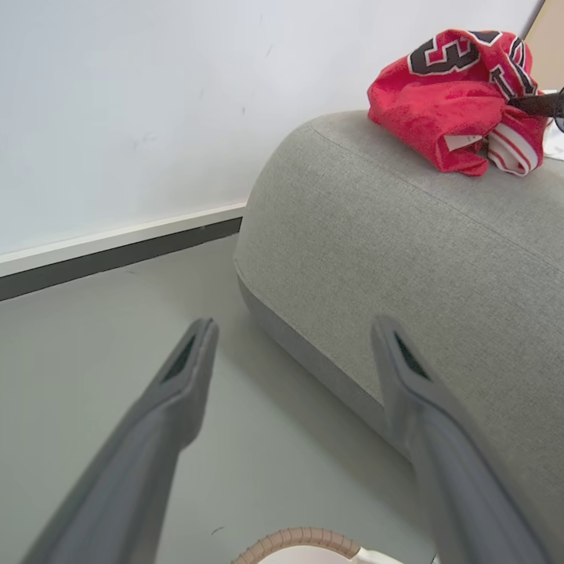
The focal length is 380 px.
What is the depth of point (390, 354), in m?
0.090
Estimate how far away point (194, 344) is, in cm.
9.4
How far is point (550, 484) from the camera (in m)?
0.339
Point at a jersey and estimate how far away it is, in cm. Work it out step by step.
Pixel: (442, 91)
Endpoints: (457, 30), (457, 170)
Size in the image = 170 - 30 = 140 px
Real size ≈ 12.3 cm
Depth = focal length * real size / size in the image = 380 * 12.3 / 140 = 33.4 cm
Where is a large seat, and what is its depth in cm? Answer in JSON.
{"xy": [551, 276], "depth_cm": 31.6}
